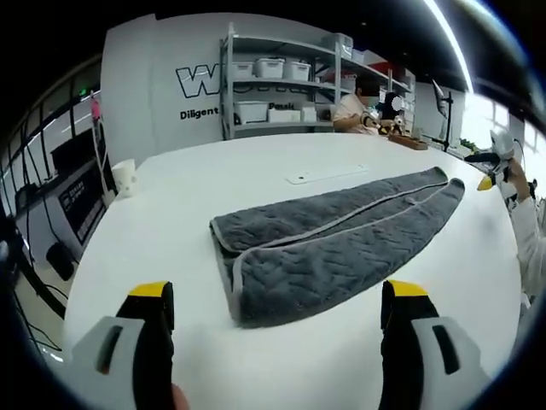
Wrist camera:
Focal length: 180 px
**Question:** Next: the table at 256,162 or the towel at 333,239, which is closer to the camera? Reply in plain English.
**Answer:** Between the towel at 333,239 and the table at 256,162, the nearer to the camera turns out to be the towel.

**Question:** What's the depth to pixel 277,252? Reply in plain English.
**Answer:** Judging by eye, pixel 277,252 is 7.8in from the camera.

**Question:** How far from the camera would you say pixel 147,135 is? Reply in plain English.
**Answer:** Pixel 147,135 sits 69.7in from the camera.

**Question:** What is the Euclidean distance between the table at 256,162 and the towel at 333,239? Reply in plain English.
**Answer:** The distance of the table at 256,162 from the towel at 333,239 is about 14.5in.

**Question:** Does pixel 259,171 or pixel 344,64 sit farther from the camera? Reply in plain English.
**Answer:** Comparing pixel 259,171 with pixel 344,64, the object at greater depth is pixel 344,64.

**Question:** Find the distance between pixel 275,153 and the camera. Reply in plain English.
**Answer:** Relative to the camera, pixel 275,153 sits at a depth of 24.0in.

